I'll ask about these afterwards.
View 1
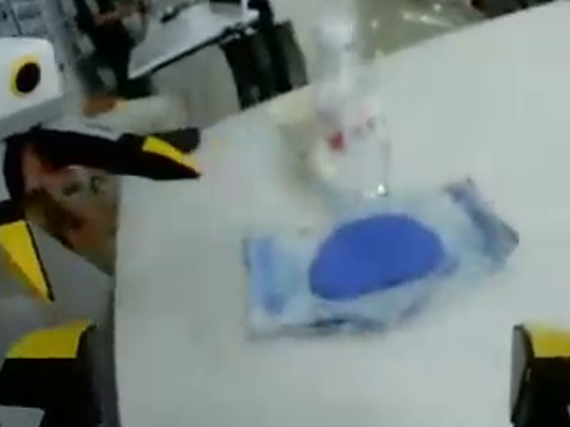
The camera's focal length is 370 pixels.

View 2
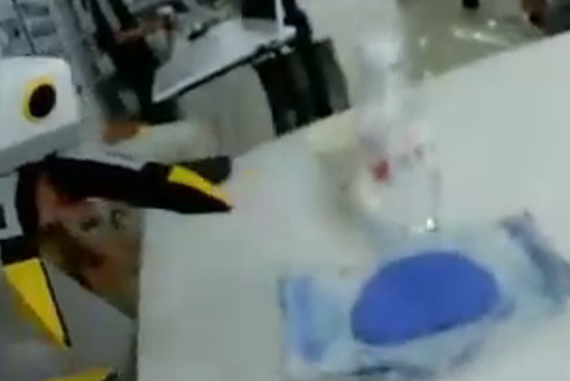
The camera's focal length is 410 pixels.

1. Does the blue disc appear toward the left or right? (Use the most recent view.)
right
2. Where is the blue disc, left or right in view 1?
right
